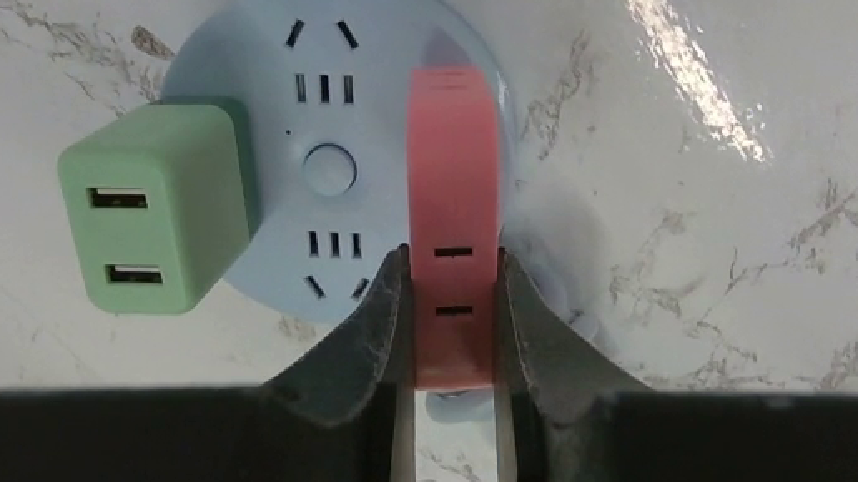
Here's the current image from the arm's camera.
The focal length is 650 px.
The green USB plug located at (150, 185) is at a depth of 5 in.
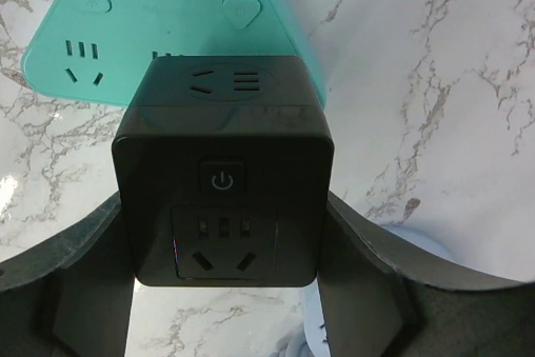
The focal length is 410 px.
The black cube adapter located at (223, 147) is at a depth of 4 in.
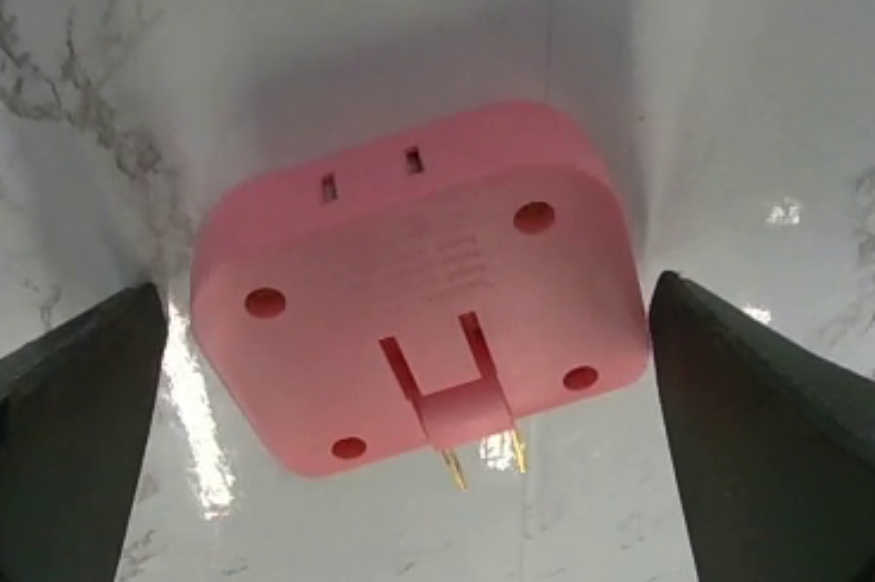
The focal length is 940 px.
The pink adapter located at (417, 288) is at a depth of 5 in.
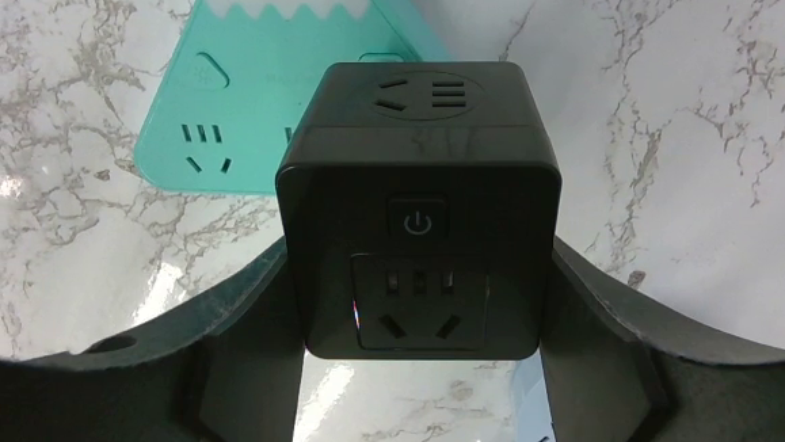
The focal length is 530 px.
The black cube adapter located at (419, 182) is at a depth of 4 in.
